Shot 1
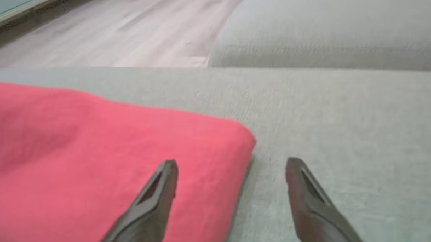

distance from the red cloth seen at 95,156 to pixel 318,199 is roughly 0.13 meters
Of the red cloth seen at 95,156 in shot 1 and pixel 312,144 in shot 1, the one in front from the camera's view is the red cloth seen at 95,156 in shot 1.
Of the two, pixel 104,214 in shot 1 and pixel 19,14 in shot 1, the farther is pixel 19,14 in shot 1.
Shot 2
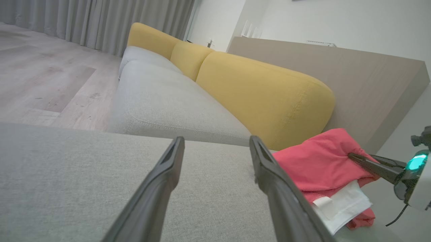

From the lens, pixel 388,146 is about 0.81 meters away.
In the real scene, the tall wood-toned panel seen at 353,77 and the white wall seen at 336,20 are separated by 0.66 meters, point to point.
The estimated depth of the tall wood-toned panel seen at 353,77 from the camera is 0.77 meters.
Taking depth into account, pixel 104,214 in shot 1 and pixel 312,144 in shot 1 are 0.14 meters apart.
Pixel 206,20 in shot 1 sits 1.61 meters from the camera.
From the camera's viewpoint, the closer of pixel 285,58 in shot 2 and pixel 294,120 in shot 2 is pixel 294,120 in shot 2.
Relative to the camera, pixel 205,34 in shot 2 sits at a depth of 2.34 meters.
